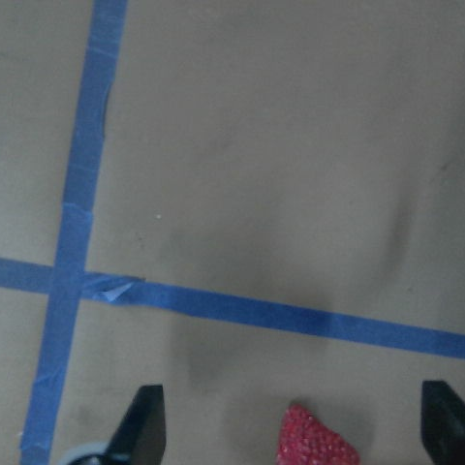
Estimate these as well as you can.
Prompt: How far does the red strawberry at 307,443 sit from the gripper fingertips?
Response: My estimate: 16 millimetres.

